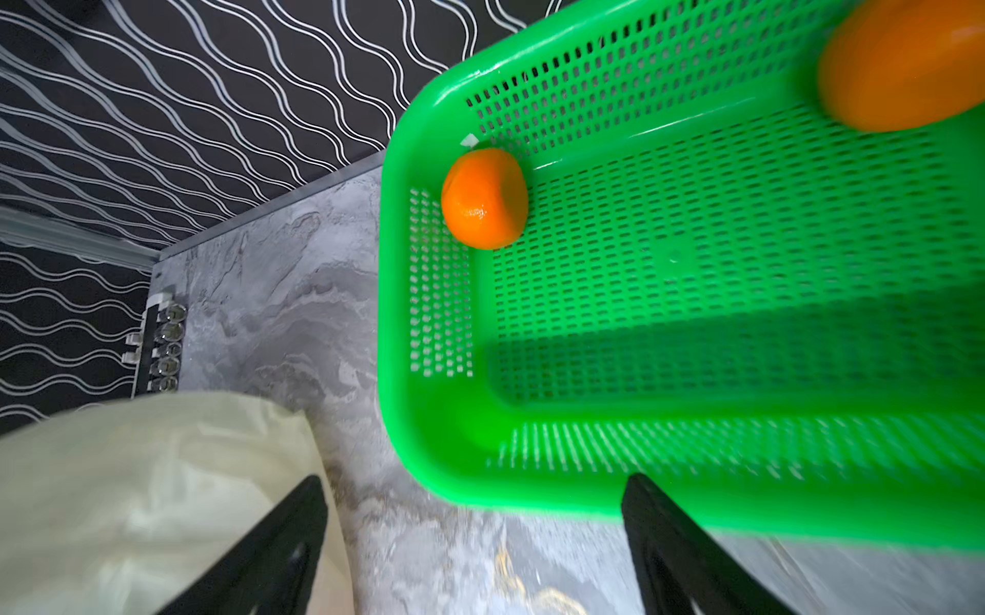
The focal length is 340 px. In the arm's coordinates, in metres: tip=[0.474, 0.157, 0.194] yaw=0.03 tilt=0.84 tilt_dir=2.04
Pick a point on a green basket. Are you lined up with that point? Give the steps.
Green basket: pixel (405, 266)
Where the gripper would land, going straight down: (565, 451)
Offset right in the picture ≈ -0.101 m
Offset up in the picture ≈ 0.110 m
Picture right, in the arm's axes = (cos(yaw), sin(yaw)) = (cos(0.03), sin(0.03)) = (1.000, 0.030)
Picture up, in the arm's axes = (-sin(yaw), cos(yaw)) = (-0.030, 1.000)
Move = offset right * picture right + offset up * picture up = -0.101 * (1.000, 0.030) + 0.110 * (-0.030, 1.000) = (-0.104, 0.107) m
Target = tip + move = (0.474, 0.157) + (-0.104, 0.107) = (0.370, 0.264) m
Length of the move = sqrt((-0.104)^2 + 0.107^2) = 0.149 m
Lined up (within 0.02 m)? 0.149 >= 0.02, so no
